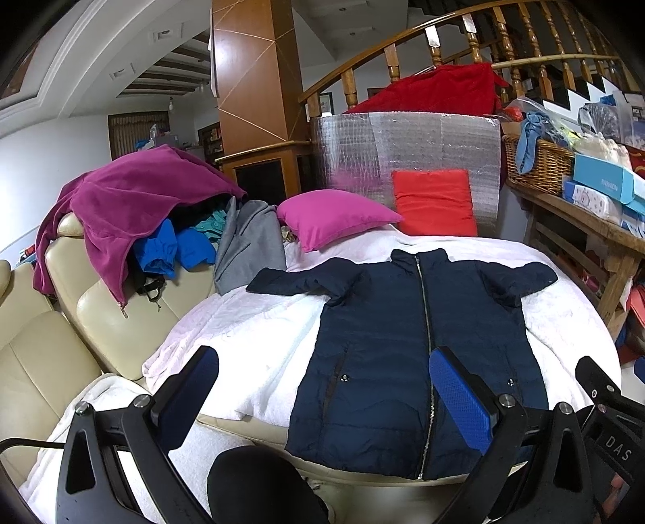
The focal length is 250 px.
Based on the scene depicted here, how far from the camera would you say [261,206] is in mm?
984

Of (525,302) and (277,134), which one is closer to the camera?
(525,302)

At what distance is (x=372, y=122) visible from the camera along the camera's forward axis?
41.53 inches

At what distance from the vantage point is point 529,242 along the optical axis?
1051 mm

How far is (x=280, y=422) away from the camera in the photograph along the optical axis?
0.375 meters

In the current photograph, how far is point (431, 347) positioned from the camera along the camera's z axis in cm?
43.6

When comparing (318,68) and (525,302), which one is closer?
(525,302)

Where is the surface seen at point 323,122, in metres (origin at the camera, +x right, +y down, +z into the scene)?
(0.007, -0.800, 1.108)

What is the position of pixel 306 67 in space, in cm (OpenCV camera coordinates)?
(-29.2, -387.3, 337.8)

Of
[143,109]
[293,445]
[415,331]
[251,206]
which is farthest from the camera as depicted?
[143,109]

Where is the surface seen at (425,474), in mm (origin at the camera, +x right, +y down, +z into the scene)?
(168, 321, 276)

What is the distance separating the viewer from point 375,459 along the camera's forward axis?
301 mm

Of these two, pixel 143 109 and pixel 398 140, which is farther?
pixel 143 109

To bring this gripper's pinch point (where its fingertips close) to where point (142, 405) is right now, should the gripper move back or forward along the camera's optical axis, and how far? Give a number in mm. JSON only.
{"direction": "back", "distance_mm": 70}

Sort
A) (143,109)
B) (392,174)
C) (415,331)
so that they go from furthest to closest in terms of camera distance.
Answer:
(143,109), (392,174), (415,331)

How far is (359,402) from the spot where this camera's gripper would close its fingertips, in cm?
29.5

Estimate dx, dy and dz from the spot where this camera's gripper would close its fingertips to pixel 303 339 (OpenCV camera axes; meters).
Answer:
(-0.040, 0.103, 0.394)

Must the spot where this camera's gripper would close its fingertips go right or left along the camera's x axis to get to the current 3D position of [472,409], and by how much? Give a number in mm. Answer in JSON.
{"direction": "right", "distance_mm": 53}

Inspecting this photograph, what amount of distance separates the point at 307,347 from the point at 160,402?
17.68 inches

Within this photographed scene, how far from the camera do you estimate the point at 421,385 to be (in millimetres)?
363

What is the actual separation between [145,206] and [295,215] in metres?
0.507

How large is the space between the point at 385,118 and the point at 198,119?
500.5 centimetres

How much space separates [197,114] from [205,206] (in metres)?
5.067

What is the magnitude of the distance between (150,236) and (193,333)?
0.285 metres

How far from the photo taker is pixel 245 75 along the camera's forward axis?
0.888m

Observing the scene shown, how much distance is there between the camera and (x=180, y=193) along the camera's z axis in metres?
0.656

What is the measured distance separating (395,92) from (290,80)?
0.546 m
